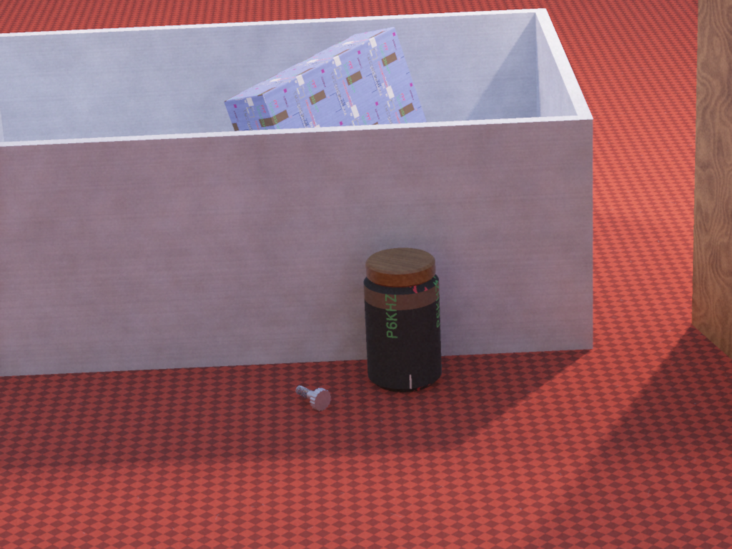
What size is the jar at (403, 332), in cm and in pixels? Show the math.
True size ≈ 12.6 cm
Opposite edges: (399, 248), (406, 392)
Size in the image = sqrt((406 - 399)^2 + (392 - 248)^2) = 144 px
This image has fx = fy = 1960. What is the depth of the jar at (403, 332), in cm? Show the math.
Distance = focal length * true size / size in the image = 1960 * 12.6 / 144 = 171.5 cm
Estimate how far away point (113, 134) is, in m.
2.114
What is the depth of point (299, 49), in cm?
208.3
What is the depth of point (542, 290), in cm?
177.1
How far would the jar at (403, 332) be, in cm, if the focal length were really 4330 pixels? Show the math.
Distance = focal length * true size / size in the image = 4330 * 12.6 / 144 = 378.9 cm
